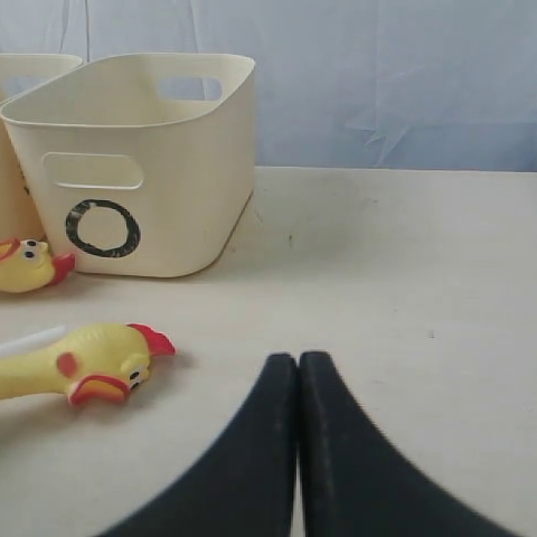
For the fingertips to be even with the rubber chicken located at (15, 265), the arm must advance 315 mm.
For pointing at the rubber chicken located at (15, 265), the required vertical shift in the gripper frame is down.
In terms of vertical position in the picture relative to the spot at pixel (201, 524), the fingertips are further up.
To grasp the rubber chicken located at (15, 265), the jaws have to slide left.
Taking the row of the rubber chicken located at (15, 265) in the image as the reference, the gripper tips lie below it.
